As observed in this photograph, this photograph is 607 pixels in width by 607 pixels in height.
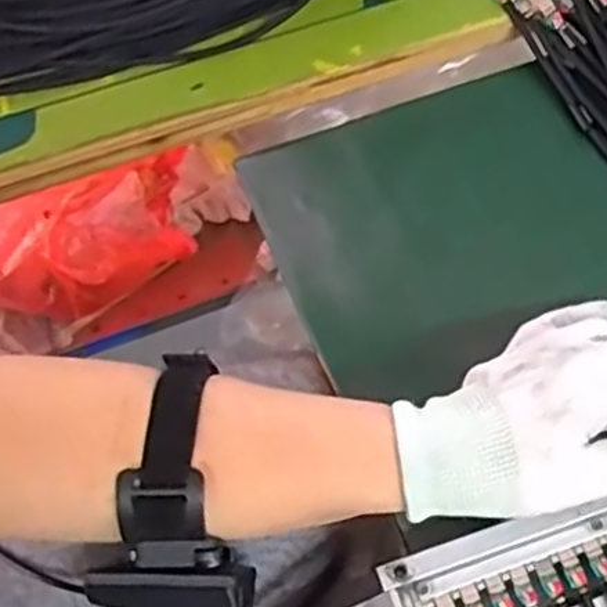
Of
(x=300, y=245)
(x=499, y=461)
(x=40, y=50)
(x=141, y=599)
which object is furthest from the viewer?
(x=40, y=50)

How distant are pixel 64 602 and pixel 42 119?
257 mm

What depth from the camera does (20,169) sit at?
46.9 cm

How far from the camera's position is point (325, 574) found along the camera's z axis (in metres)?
0.44

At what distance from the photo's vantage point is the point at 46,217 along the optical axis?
0.72 meters

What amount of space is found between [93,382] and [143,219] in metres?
0.47

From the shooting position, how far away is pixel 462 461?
0.33m

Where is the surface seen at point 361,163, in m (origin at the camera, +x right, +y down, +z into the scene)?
(0.034, -0.077, 0.474)

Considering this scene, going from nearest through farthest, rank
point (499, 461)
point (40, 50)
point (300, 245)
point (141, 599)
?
point (499, 461)
point (141, 599)
point (300, 245)
point (40, 50)

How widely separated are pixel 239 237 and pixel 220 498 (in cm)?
53.0

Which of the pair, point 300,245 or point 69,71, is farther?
point 69,71

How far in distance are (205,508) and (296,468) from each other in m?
0.04

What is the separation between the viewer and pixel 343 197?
46.4cm

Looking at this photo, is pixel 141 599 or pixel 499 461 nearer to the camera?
pixel 499 461

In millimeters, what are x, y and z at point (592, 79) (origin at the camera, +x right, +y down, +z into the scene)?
(168, -128, 477)

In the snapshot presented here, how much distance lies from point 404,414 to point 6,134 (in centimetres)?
27.5

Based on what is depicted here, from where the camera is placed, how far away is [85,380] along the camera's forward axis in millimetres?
361

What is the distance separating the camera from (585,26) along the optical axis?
0.48 meters

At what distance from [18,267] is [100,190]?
97 millimetres

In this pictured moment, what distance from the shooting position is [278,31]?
0.50m

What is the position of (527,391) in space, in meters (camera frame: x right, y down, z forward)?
(0.093, 0.037, 0.335)

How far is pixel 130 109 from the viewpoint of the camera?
1.581 feet
